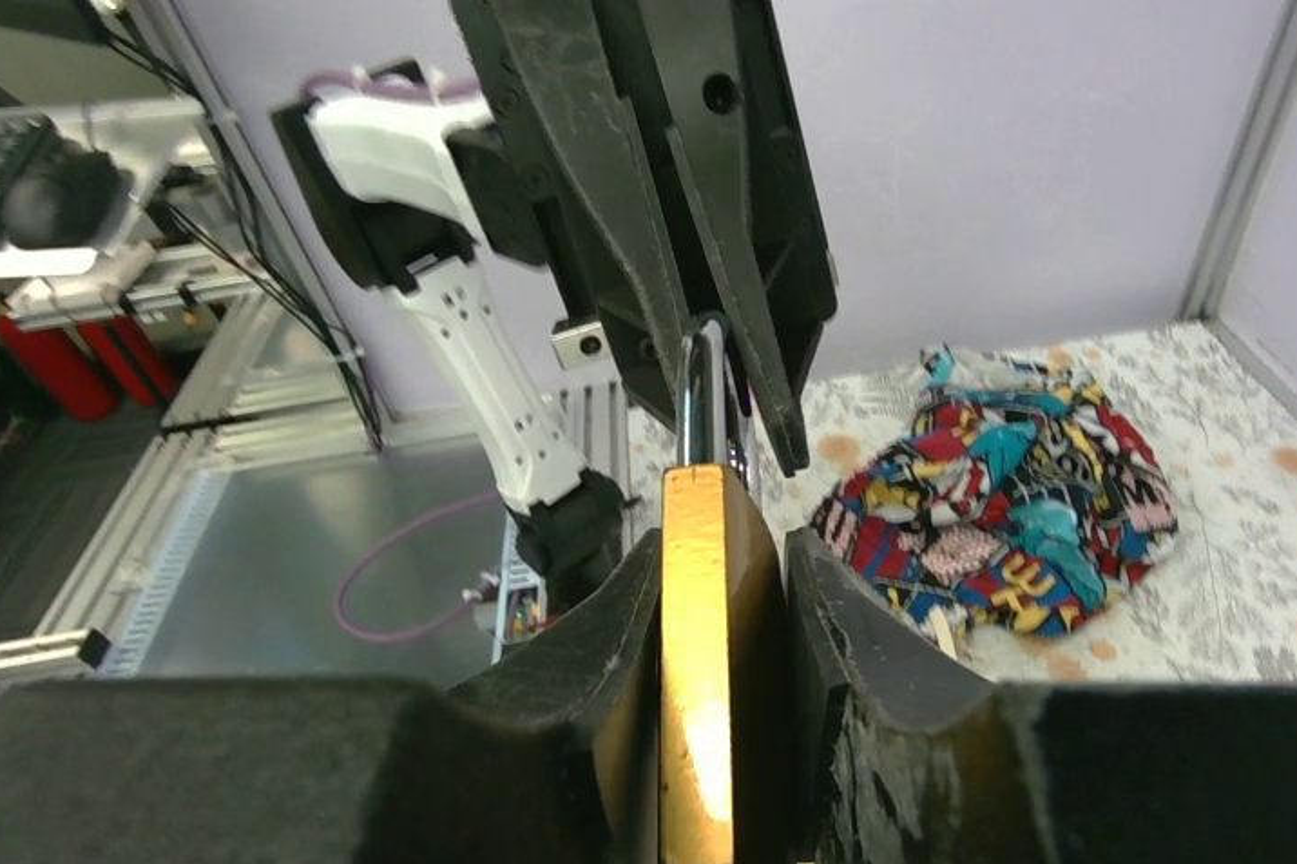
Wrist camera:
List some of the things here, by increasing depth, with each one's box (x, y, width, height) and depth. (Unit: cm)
- black computer mouse: [0, 149, 121, 101], 57.3 cm
- colorful patterned cloth: [812, 348, 365, 293], 67.7 cm
- red cylinder: [76, 317, 103, 89], 218.7 cm

